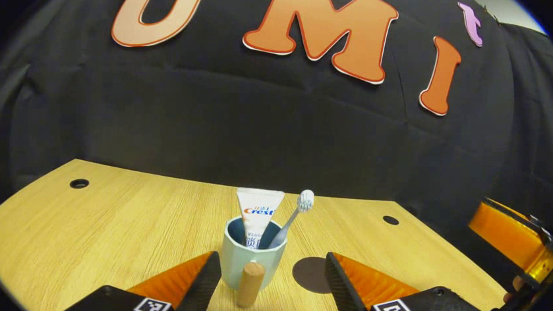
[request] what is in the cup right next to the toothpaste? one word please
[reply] toothbrush
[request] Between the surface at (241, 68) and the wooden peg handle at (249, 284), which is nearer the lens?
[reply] The wooden peg handle at (249, 284)
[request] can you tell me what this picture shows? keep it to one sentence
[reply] a light blue cup with a wooden handle holds a crest toothpaste tube and a toothbrush on a wooden table, with orange gripper fingers in front and a black cloth with orange letters behind.
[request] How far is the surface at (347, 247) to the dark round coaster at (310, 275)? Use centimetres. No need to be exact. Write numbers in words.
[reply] Fourteen centimetres
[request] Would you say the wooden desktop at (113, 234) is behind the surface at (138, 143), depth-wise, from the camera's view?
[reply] No
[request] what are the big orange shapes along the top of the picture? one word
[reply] letters
